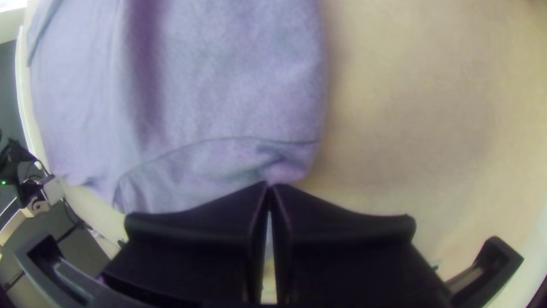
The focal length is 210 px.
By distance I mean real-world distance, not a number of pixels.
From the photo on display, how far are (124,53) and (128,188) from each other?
0.122 meters

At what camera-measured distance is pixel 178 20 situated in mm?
82

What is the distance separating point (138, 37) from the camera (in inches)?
3.37

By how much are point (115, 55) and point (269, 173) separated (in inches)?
4.63

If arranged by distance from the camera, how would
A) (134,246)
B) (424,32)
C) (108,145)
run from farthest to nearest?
(108,145)
(424,32)
(134,246)

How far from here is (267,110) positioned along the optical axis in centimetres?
9.5

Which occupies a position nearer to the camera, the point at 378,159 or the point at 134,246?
the point at 134,246

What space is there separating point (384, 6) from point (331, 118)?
60mm

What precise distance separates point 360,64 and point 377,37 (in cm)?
1.6

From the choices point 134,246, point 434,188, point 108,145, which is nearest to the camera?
point 134,246

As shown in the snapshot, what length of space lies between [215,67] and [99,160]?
17.4 cm

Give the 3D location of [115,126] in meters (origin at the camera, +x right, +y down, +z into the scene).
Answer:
(-0.112, -0.016, 0.114)

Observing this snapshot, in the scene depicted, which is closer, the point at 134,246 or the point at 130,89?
the point at 134,246

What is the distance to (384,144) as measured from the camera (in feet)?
0.307

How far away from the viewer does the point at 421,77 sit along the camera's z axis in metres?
0.075

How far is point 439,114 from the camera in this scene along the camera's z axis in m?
0.079

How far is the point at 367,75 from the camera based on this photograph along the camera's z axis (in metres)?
0.082

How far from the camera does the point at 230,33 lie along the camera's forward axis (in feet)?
0.268

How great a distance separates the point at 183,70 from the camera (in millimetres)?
96

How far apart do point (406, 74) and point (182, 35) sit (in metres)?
0.112

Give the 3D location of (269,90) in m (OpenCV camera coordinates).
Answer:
(-0.002, -0.028, 0.091)

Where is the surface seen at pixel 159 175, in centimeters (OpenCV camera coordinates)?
(-8.3, 1.8, 13.5)

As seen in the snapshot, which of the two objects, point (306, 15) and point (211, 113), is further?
point (211, 113)
